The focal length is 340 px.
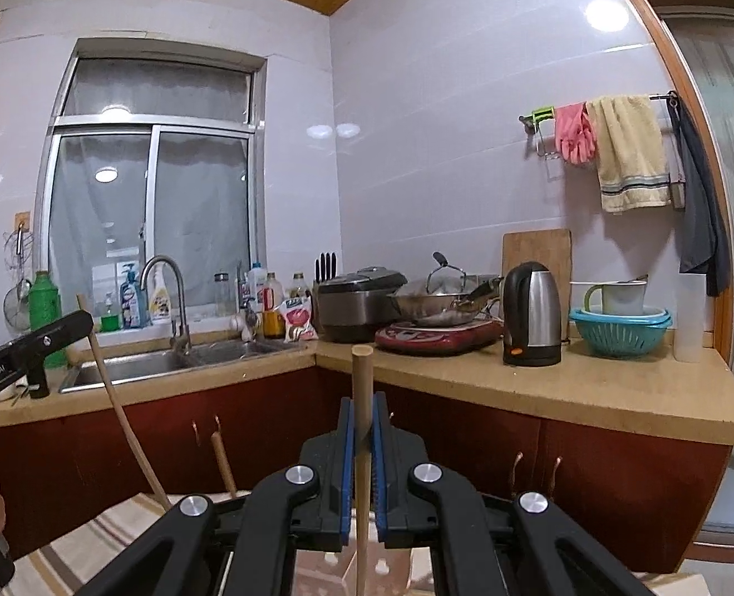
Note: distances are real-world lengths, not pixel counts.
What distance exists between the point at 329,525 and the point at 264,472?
1022 mm

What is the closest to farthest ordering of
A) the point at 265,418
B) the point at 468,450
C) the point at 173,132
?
the point at 468,450
the point at 265,418
the point at 173,132

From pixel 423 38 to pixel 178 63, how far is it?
1323 millimetres

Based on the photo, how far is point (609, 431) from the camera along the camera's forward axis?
0.426 meters

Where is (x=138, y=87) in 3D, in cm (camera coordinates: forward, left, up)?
(126.7, 121.1, 116.8)

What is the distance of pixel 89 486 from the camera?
561 mm

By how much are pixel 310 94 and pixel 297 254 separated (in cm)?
98.5

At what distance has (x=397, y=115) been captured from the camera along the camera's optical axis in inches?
58.35

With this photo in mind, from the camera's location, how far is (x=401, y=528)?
0.062m

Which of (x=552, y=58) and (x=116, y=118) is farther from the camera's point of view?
(x=116, y=118)

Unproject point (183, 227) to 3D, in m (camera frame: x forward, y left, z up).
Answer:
(1.484, 0.895, 0.362)

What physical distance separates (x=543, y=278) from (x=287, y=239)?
1.260 metres

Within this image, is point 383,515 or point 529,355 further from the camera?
point 529,355

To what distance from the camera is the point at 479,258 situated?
48.76 inches

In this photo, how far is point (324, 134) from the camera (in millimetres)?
1798

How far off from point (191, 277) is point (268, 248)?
0.408m

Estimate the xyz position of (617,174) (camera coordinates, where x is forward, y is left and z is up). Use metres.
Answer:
(0.746, -0.724, 0.372)

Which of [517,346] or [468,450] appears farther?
[517,346]

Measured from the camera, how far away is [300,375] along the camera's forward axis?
102.3cm

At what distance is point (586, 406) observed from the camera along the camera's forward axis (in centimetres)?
45.3

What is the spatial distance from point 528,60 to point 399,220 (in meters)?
0.928

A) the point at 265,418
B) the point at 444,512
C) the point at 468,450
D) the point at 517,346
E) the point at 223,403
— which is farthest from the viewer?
the point at 265,418

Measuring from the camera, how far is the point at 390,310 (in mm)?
1180
